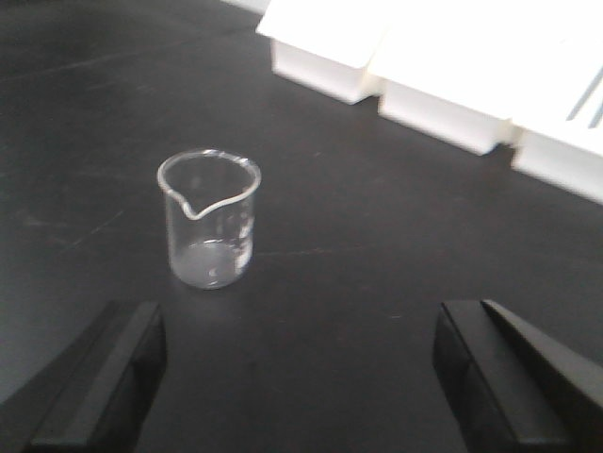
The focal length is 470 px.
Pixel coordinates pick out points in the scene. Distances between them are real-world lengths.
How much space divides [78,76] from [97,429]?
553 mm

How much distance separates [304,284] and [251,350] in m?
0.06

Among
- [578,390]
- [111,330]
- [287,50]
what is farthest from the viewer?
[287,50]

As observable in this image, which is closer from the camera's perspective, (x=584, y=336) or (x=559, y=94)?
(x=584, y=336)

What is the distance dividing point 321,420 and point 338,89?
41.9 cm

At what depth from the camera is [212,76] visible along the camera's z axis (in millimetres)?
583

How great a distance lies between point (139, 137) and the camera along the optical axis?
448 millimetres

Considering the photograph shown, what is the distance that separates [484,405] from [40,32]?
735 mm

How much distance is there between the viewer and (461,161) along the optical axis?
1.547 ft

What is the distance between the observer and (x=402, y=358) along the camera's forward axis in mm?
279

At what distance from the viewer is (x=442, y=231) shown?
0.38 metres

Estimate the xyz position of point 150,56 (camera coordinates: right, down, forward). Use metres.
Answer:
(-0.197, -0.204, 0.616)

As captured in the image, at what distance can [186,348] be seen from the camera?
26.8 cm

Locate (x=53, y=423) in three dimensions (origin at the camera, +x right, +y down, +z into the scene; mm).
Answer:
(-37, 32, 71)

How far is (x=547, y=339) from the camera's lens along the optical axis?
8.8 centimetres

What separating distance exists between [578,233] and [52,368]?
1.367ft

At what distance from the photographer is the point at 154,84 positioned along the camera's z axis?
1.798 feet

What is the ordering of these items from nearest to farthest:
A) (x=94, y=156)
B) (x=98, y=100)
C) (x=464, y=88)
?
(x=94, y=156), (x=464, y=88), (x=98, y=100)

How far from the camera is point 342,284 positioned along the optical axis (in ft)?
1.05

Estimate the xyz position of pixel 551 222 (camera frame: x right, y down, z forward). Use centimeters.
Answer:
(21.6, 1.0, 40.3)

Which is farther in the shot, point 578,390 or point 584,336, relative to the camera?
point 584,336

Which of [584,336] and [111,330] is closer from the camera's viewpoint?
[111,330]

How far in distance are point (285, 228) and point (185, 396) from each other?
151 millimetres
